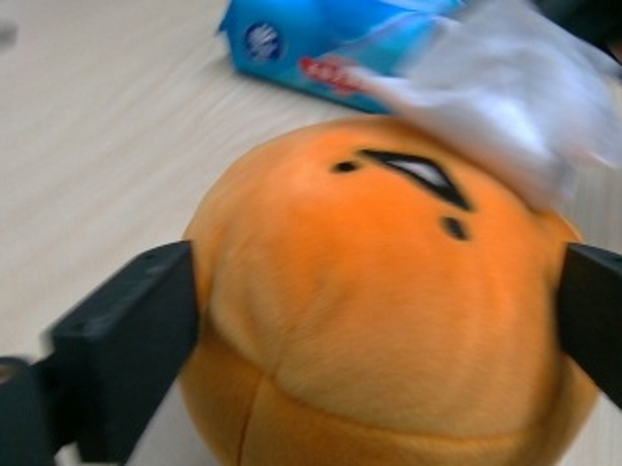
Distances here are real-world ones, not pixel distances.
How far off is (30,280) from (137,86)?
18.0 cm

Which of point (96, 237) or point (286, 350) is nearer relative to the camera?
point (286, 350)

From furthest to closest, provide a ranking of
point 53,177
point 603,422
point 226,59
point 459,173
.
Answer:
point 226,59 → point 53,177 → point 603,422 → point 459,173

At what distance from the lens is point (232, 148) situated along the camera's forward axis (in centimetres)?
27.2

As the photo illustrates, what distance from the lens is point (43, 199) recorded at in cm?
23.3

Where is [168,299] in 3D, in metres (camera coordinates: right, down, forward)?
(-0.025, 0.012, 0.075)

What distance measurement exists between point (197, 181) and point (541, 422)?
0.705 ft

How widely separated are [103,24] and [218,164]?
0.239m

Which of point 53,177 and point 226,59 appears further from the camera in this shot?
point 226,59

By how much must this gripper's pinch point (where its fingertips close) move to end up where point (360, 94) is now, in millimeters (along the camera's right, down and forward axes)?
(18, -106, 185)

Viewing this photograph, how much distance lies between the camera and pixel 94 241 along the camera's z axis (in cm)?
21.4

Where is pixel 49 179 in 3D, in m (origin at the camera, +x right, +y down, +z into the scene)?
(-0.145, -0.030, 0.244)

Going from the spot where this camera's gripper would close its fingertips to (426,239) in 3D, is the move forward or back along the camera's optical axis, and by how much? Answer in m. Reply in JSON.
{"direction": "back", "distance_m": 0.036}

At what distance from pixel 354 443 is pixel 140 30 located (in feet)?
1.377

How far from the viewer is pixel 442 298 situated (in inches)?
2.79

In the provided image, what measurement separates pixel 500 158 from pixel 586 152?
2.2 centimetres

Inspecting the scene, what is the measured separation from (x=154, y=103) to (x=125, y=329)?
0.276 m

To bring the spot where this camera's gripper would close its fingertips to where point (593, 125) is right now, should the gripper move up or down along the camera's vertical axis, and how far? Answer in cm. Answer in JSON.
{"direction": "up", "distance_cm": 3.4}

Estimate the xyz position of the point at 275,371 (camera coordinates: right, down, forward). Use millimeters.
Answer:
(-6, 24, 74)

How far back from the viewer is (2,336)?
0.582 ft

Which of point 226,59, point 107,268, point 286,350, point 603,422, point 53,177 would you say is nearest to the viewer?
point 286,350

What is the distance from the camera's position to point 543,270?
85mm

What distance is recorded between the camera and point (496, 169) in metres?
0.103

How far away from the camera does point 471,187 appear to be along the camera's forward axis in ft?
0.291

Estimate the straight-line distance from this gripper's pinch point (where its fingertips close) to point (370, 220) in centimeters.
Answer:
3.7

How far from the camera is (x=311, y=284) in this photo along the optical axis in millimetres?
74
